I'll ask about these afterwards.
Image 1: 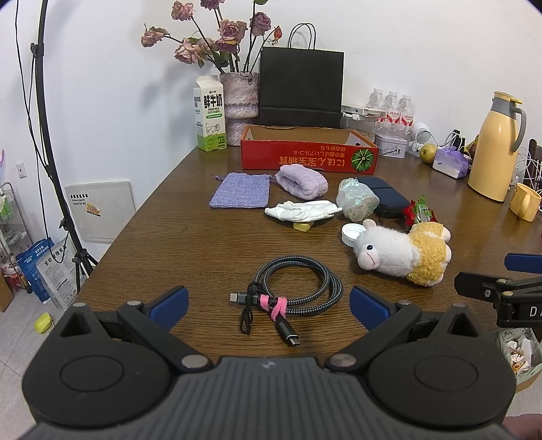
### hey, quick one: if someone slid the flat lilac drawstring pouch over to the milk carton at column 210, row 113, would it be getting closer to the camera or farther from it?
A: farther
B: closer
A: farther

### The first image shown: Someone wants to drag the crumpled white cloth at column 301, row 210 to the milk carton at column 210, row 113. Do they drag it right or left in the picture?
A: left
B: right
A: left

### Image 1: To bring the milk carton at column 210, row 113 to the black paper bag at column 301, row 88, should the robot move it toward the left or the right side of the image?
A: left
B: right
B: right

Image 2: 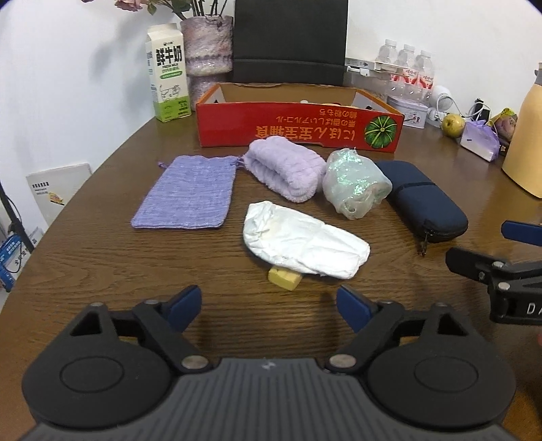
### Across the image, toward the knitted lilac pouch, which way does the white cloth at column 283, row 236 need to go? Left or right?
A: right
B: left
B: left

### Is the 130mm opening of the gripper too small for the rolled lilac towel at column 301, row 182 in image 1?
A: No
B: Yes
A: No

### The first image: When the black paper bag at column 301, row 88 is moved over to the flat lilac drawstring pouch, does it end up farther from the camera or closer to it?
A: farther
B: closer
B: closer

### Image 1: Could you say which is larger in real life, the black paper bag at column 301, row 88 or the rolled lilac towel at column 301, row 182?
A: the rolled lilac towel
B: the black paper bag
B: the black paper bag

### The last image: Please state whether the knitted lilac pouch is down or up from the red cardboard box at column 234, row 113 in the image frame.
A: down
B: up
A: down

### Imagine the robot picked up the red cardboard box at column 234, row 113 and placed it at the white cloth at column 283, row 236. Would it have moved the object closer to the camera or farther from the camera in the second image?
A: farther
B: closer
B: closer

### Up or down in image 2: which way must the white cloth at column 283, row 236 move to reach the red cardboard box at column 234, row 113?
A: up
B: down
A: up

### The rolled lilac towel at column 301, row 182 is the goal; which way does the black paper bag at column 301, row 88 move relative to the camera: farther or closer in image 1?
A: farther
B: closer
B: closer

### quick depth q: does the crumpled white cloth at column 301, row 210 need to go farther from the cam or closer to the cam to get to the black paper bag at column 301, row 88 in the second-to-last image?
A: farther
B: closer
A: farther

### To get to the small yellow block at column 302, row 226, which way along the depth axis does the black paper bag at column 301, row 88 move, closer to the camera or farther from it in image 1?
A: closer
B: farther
A: closer

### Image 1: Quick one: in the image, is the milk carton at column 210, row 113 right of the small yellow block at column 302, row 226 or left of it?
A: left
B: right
A: left

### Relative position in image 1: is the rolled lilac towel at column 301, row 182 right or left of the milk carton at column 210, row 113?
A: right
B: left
A: right

